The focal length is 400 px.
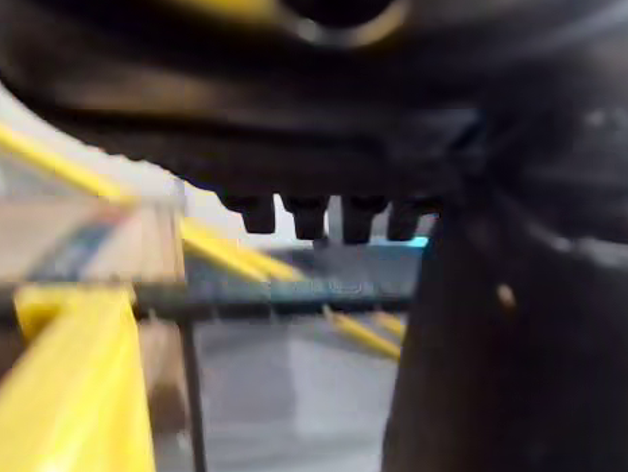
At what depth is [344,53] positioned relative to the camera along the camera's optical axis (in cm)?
5.1

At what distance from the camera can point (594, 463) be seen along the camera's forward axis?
0.224 ft

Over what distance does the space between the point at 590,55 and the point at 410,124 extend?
2.2cm

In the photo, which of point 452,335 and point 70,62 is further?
point 452,335

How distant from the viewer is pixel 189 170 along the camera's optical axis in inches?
2.86

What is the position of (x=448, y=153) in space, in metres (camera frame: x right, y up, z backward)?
(0.020, 0.012, -0.061)

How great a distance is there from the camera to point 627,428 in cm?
6.5

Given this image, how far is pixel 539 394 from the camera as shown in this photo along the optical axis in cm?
6.8

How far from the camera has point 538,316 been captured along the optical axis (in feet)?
0.21

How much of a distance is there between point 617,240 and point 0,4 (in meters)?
0.09

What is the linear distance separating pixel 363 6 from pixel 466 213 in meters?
0.04

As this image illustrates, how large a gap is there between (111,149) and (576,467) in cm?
10.1

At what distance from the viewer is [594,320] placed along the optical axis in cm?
6.2

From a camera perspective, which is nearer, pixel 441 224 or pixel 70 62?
pixel 70 62

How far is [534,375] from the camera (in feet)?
0.22

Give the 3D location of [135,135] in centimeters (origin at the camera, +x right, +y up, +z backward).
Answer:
(-2.7, 1.5, -6.4)

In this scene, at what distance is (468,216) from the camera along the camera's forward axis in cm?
6.9

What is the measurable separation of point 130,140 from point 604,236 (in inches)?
3.06

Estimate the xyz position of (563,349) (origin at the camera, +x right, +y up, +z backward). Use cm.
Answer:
(4.3, -1.9, -6.5)

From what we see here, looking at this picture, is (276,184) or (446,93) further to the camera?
(276,184)
